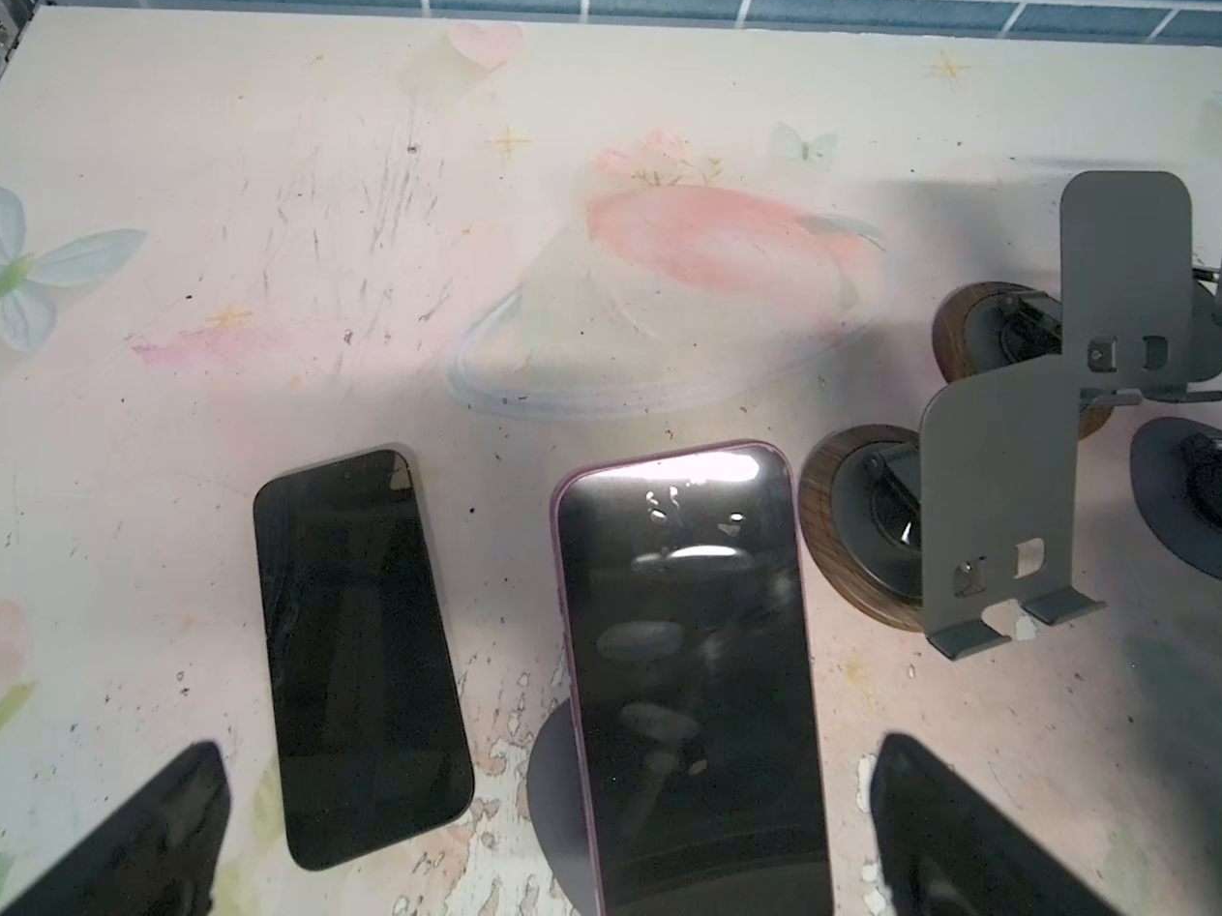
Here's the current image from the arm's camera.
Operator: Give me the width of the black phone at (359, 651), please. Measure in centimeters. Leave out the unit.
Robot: 7
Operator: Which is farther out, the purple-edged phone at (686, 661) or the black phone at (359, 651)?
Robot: black phone
